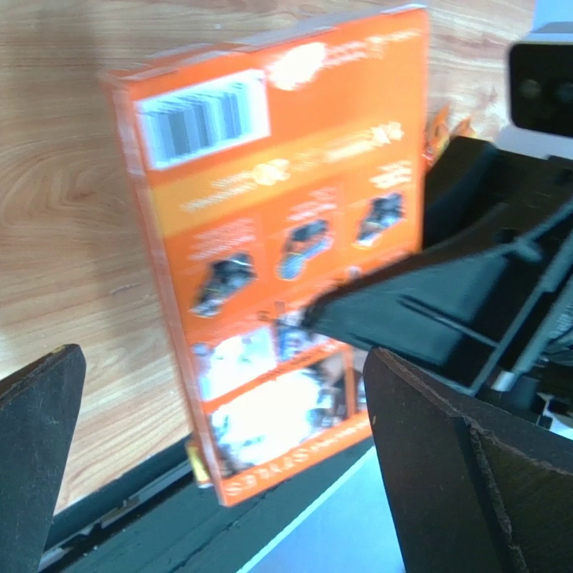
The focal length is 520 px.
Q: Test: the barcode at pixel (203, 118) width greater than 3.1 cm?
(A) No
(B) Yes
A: A
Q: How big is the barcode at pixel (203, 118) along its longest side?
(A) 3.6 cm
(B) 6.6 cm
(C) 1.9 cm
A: A
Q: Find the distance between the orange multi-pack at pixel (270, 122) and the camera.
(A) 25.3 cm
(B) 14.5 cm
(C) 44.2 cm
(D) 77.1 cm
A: B
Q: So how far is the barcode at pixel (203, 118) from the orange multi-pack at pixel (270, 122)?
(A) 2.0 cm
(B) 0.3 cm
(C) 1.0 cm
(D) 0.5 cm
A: A
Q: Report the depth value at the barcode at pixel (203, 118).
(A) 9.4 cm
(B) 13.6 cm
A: B
